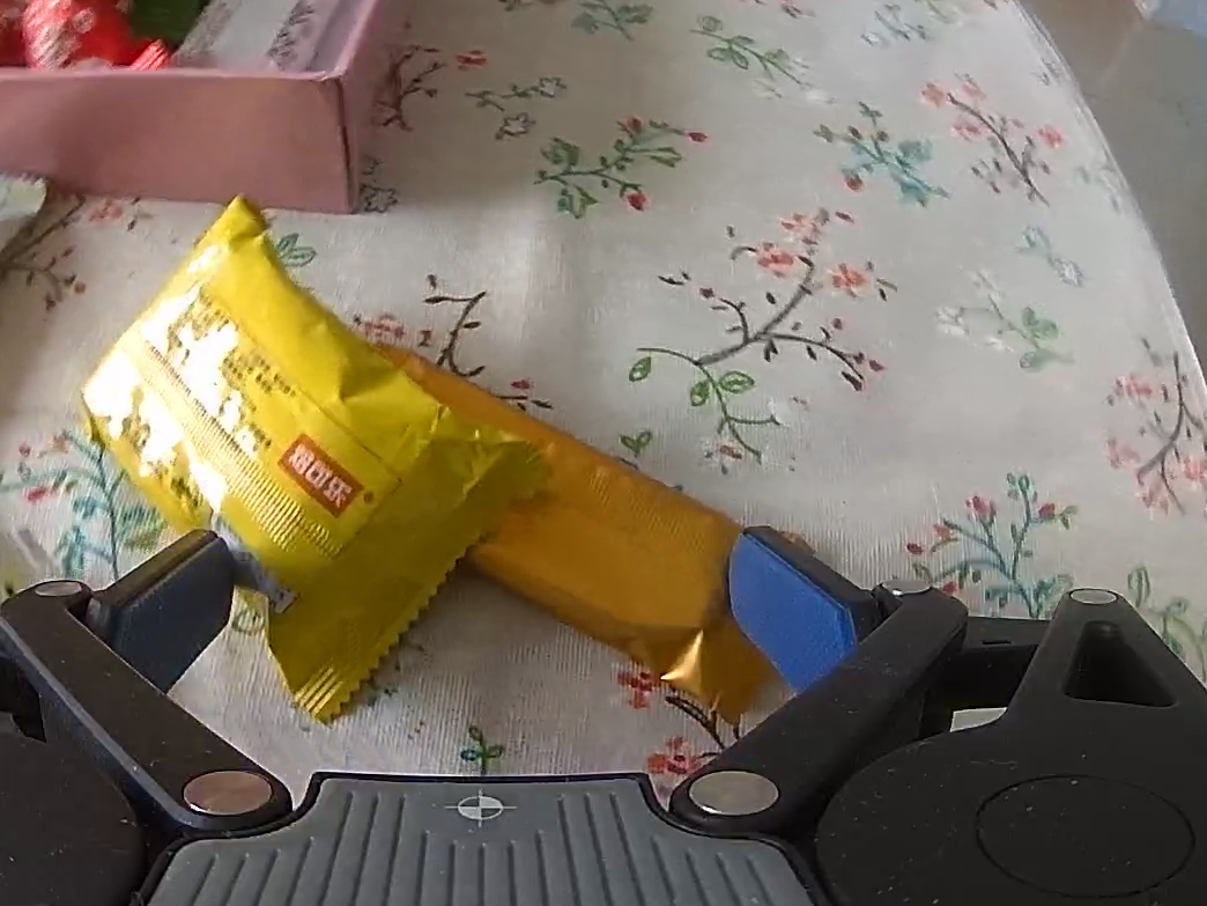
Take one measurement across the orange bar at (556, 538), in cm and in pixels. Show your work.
True size ~ 3.2 cm
Edges: (523, 596), (606, 456)
Size in the image = sqrt((606 - 523)**2 + (596 - 456)**2) = 163 px
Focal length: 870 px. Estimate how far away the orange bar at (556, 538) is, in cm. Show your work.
Depth = focal length * true size / size in the image = 870 * 3.2 / 163 = 17.1 cm
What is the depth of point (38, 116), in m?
0.20
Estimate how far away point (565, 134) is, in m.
0.23
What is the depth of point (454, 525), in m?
0.15
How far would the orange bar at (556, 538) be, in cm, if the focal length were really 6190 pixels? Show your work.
Depth = focal length * true size / size in the image = 6190 * 3.2 / 163 = 121.5 cm
